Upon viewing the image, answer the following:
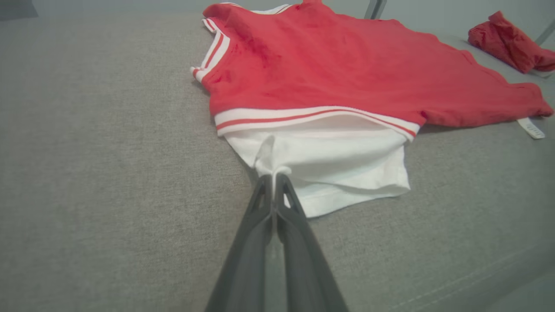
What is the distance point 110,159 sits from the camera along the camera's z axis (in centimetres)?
13.4

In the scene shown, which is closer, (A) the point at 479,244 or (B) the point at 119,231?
(B) the point at 119,231

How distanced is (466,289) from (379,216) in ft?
0.254

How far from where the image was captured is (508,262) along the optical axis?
0.151 metres

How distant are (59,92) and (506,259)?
1.215 ft

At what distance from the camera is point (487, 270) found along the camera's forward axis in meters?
0.145

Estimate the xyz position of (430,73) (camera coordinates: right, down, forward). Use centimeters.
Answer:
(19.2, -11.5, 25.9)

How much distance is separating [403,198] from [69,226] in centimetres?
20.9

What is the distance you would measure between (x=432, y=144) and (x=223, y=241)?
0.193m

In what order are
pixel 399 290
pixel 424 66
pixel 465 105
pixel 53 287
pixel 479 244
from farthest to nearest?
pixel 424 66 → pixel 465 105 → pixel 479 244 → pixel 399 290 → pixel 53 287

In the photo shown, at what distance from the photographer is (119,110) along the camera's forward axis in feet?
0.514

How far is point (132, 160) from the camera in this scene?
0.136 m

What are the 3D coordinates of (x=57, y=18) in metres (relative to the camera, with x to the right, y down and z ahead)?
(-0.283, -0.191, 0.255)

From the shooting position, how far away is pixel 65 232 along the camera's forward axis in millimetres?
109

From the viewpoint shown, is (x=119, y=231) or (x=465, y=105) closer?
(x=119, y=231)

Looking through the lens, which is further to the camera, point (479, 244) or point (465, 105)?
point (465, 105)

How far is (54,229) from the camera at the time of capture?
4.25 inches

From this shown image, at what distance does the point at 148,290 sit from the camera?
0.103 meters

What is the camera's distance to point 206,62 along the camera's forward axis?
193 millimetres

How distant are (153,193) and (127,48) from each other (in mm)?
179

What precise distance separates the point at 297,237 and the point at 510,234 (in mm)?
202

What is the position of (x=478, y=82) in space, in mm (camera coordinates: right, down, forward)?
(269, -112, 271)

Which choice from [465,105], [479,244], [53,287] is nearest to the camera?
[53,287]
